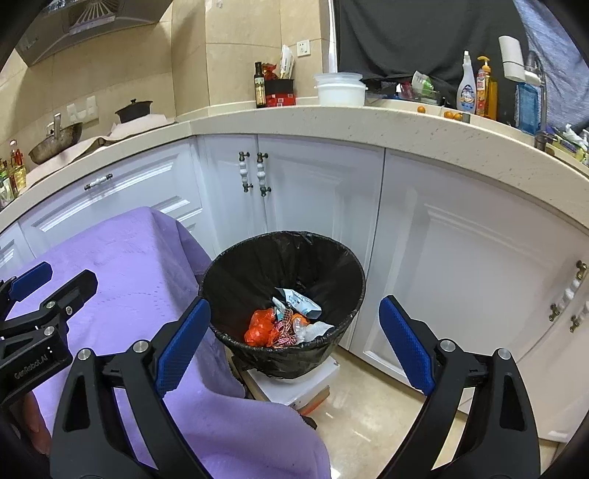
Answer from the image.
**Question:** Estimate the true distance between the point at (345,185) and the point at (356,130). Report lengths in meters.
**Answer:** 0.124 m

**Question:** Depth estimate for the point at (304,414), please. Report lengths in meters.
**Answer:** 0.560 m

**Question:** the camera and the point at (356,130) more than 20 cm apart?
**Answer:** Yes

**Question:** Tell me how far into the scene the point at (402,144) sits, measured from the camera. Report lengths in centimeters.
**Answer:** 28.3 cm

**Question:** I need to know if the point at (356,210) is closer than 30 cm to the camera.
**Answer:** No

